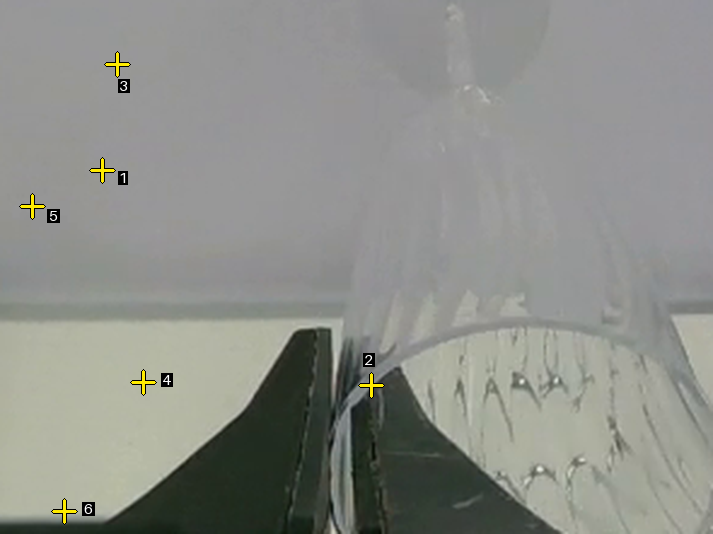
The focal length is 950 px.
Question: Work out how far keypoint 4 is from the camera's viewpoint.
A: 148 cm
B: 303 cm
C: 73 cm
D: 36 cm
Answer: C

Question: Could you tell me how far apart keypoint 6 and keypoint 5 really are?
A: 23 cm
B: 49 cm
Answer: A

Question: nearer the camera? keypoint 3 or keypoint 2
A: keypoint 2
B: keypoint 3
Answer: A

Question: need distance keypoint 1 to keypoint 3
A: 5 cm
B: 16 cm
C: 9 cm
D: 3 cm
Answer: C

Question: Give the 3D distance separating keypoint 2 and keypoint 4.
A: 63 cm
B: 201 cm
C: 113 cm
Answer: A

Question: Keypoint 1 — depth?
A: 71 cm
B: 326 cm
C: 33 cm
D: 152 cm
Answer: A

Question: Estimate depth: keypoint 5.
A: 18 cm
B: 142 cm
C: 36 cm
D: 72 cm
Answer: D

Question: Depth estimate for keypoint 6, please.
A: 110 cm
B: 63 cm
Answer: B

